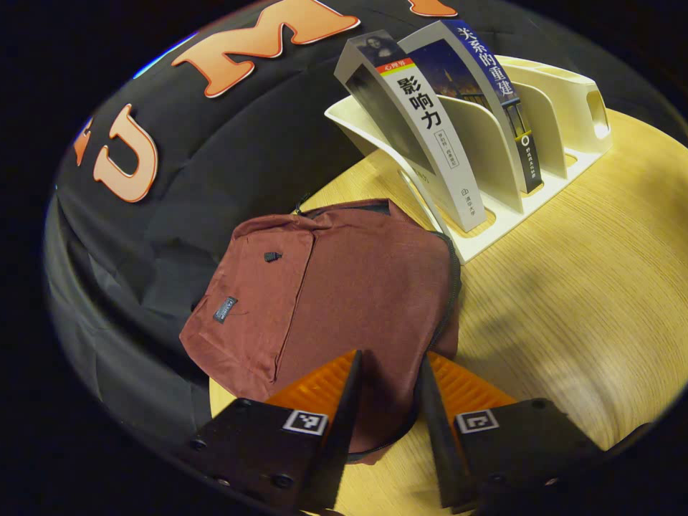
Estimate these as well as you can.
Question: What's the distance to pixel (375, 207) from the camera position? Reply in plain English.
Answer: From the viewpoint of this photo, pixel (375, 207) is 0.244 metres away.

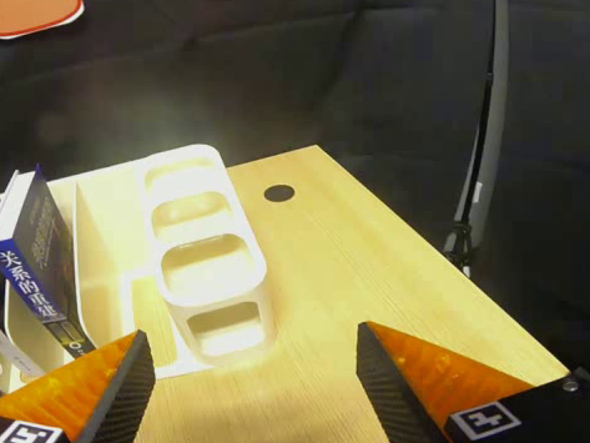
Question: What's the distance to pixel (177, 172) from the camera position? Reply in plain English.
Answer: From the viewpoint of this photo, pixel (177, 172) is 0.466 metres away.

